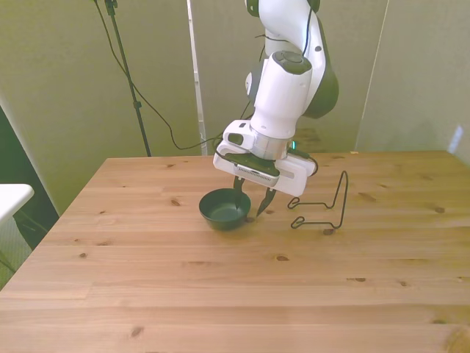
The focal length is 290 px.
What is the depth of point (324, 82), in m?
0.552
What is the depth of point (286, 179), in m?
0.578
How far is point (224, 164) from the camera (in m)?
0.607
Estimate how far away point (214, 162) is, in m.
0.611
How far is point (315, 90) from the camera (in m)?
0.552
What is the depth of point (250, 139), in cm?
53.4
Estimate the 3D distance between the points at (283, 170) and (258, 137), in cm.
9.5
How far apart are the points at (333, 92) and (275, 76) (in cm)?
15.4
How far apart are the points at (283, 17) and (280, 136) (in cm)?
30.5
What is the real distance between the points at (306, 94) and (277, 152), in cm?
11.3
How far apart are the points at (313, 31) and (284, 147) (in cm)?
28.2
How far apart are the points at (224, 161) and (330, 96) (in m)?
0.244
